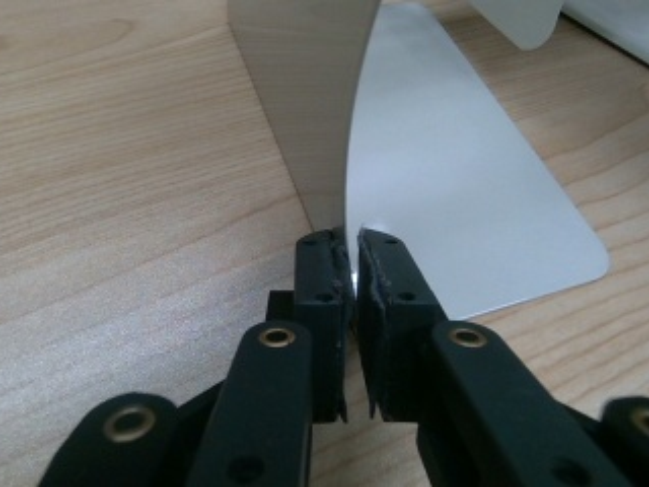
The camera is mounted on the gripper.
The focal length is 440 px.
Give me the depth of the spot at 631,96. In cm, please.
18.3 centimetres
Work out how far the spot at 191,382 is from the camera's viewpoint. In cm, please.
9.7 centimetres
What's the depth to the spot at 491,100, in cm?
16.7 centimetres
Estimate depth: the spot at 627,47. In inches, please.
7.8 inches
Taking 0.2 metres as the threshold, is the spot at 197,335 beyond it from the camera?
nope
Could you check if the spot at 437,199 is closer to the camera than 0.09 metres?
nope
